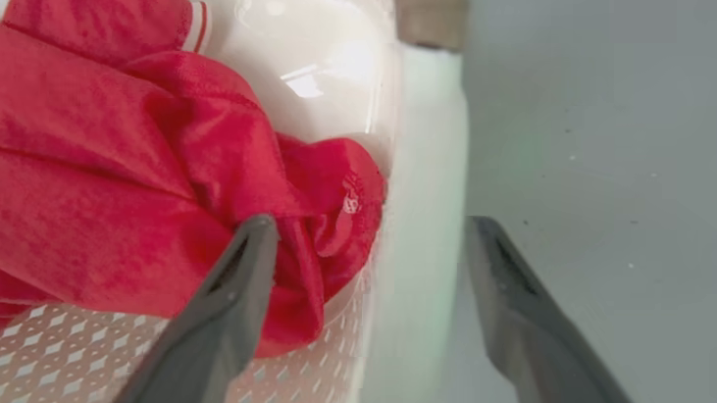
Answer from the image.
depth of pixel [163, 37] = 212 millimetres
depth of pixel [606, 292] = 226 millimetres
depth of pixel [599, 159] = 215 millimetres
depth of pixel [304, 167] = 232 millimetres
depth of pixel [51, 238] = 198 millimetres
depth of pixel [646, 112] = 206 millimetres
